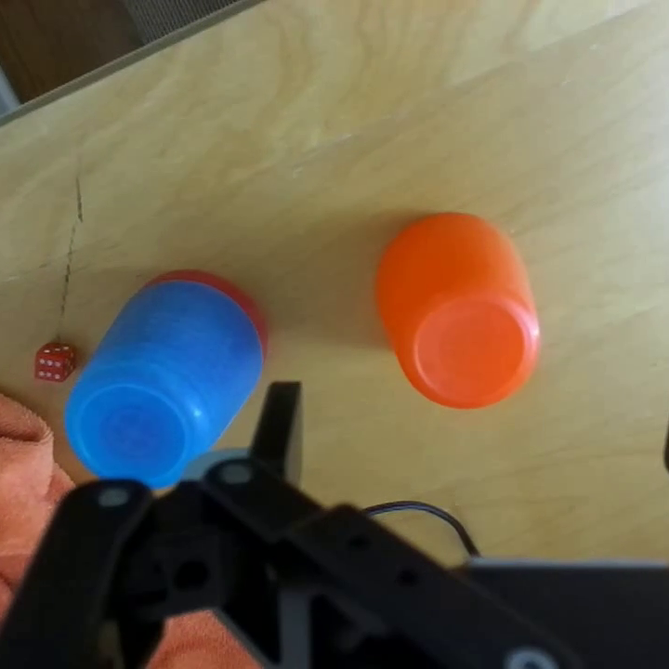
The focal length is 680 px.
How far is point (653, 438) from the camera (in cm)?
38.0
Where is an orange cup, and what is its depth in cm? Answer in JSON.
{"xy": [452, 280], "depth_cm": 26.1}
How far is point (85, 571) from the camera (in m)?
0.090
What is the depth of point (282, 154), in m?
0.328
